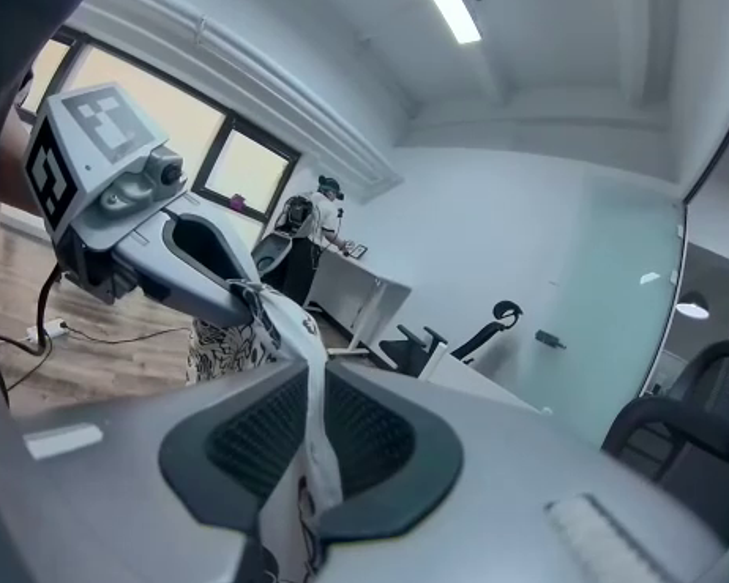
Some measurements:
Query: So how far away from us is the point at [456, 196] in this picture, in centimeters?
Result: Roughly 230.0 cm
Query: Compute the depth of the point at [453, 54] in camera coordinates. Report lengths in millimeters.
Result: Roughly 1765 mm
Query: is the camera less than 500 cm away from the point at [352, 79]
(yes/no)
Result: Yes
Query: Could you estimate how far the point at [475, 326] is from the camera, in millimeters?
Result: Roughly 2042 mm
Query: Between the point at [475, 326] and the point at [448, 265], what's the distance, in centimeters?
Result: Roughly 60.9 cm
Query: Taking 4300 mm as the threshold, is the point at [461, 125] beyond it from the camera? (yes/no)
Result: No
